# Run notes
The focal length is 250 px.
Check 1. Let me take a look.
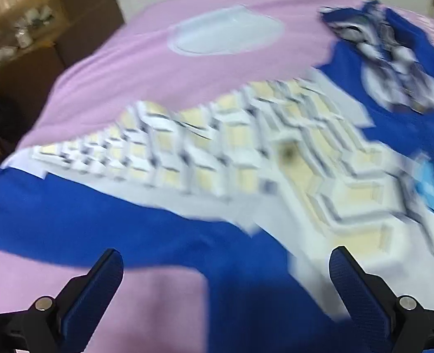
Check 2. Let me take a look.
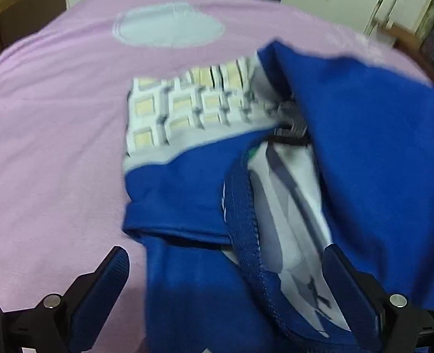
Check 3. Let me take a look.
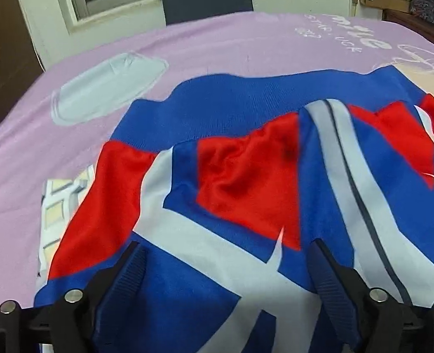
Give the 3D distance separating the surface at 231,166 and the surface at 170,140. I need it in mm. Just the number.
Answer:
44
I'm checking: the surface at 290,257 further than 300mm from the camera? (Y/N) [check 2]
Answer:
N
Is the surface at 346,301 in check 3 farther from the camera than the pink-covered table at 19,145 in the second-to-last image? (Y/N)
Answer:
N
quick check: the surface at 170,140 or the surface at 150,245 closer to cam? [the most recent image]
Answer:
surface at 150,245
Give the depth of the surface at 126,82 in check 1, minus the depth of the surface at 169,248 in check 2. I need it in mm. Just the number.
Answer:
137
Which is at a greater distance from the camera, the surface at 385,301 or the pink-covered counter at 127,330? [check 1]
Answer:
pink-covered counter at 127,330
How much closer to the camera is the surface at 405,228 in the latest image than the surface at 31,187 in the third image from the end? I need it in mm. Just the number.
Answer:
101
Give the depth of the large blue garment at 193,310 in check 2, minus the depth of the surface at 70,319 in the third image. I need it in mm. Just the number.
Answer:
61
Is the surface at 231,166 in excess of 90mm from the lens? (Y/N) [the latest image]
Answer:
Y
